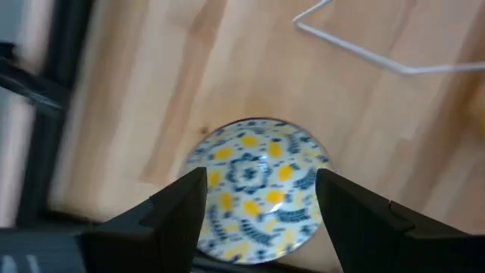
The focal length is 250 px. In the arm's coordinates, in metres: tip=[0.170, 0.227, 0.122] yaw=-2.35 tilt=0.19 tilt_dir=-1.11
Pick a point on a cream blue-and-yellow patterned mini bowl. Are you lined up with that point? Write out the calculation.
Cream blue-and-yellow patterned mini bowl: at (258, 189)
Spot straight below the gripper: (249, 140)
Gap right in the picture ≈ 0.009 m
Gap up in the picture ≈ -0.049 m
Picture right, in the arm's axes = (cos(yaw), sin(yaw)) = (cos(-2.35), sin(-2.35)) = (-0.703, -0.711)
Picture up, in the arm's axes = (-sin(yaw), cos(yaw)) = (0.711, -0.703)
Move = gap right × picture right + gap up × picture up = 0.009 × (-0.703, -0.711) + (-0.049) × (0.711, -0.703) = (-0.041, 0.028) m
Goal = tip + move = (0.170, 0.227) + (-0.041, 0.028) = (0.129, 0.255) m
Length of the move = √((-0.041)² + 0.028²) = 0.050 m
Lined up (within 0.02 m)? 0.050 ≥ 0.02, so no
